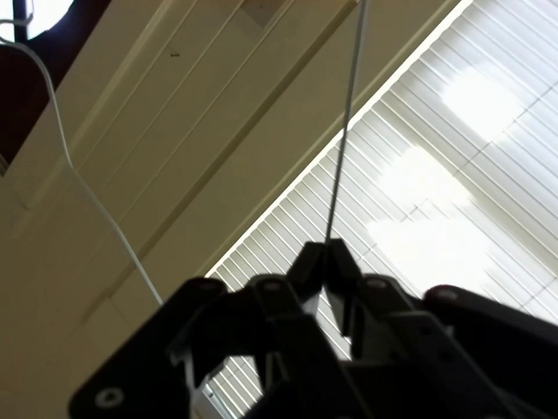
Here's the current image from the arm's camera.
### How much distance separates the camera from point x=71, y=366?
The depth is 1015 mm.

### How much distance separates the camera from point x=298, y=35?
The depth is 790 mm.

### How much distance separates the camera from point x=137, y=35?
The depth is 898 mm.

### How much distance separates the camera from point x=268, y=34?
The depth is 811 mm.

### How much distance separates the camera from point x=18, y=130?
The depth is 1054 mm.

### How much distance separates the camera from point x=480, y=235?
The depth is 712 mm.

